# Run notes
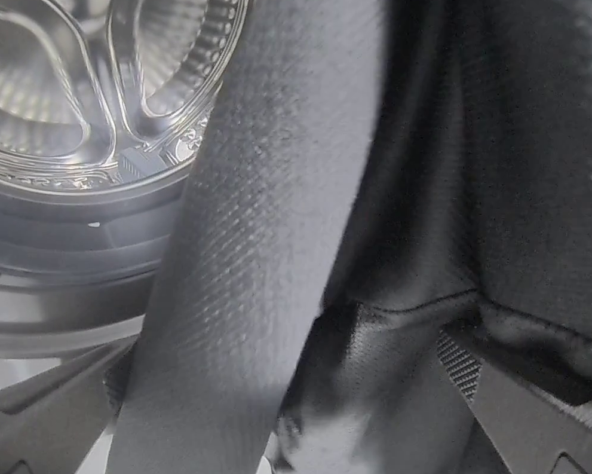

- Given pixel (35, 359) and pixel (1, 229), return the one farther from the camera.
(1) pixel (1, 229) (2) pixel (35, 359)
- 2
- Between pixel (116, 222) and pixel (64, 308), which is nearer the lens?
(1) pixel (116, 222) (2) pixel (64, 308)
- 2
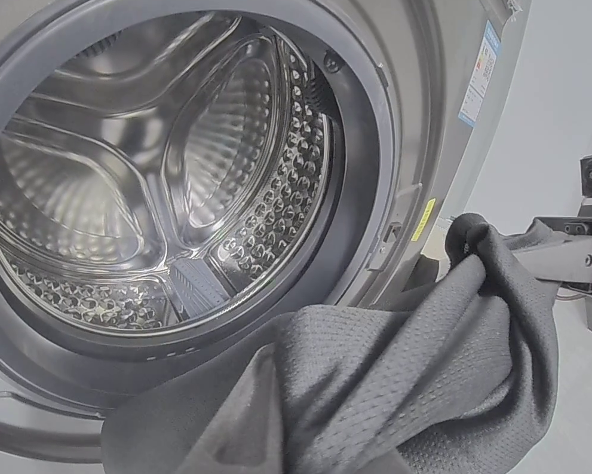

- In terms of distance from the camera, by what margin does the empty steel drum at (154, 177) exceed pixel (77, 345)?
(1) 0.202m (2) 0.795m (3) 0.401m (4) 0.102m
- 1
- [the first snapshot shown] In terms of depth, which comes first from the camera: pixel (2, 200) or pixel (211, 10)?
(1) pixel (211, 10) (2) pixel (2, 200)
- 2
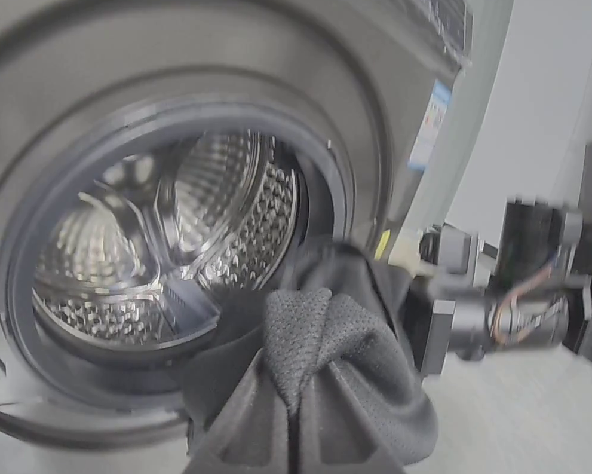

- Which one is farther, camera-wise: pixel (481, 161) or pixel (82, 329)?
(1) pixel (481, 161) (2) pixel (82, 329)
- 1
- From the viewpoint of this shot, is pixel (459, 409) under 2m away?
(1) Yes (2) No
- 1
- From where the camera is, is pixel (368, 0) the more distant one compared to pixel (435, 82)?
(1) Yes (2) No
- 2
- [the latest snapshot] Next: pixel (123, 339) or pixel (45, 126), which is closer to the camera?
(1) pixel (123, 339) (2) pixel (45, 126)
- 2
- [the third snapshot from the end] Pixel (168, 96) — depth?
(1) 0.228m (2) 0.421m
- 2
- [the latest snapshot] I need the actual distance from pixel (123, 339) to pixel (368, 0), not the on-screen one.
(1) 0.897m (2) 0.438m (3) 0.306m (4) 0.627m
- 2
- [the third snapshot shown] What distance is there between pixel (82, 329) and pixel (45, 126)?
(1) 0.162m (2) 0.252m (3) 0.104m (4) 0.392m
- 2
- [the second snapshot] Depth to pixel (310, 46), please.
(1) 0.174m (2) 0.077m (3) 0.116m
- 1
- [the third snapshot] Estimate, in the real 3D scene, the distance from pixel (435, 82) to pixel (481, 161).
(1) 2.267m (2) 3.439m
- 1
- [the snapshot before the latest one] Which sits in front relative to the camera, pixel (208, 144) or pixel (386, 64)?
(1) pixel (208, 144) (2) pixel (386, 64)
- 2
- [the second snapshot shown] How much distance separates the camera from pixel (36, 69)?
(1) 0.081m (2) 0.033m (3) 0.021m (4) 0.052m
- 1
